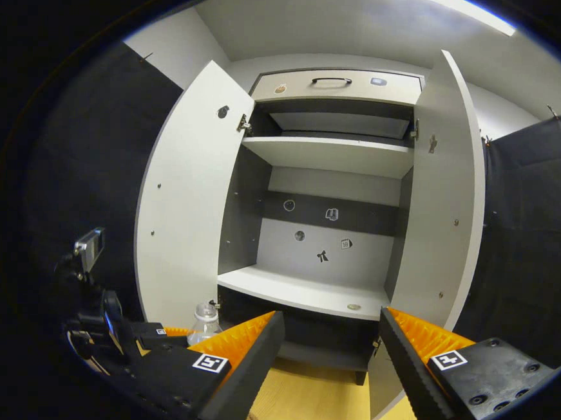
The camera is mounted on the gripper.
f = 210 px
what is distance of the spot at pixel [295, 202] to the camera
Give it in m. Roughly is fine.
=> 0.75 meters
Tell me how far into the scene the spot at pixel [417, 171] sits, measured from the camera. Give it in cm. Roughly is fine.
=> 37 centimeters
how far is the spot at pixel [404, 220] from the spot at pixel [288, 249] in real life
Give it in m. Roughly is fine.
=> 0.43 meters
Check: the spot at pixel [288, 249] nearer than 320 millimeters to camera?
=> no
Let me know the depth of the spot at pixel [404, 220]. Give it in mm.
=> 472 millimeters
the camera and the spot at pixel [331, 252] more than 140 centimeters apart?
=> no
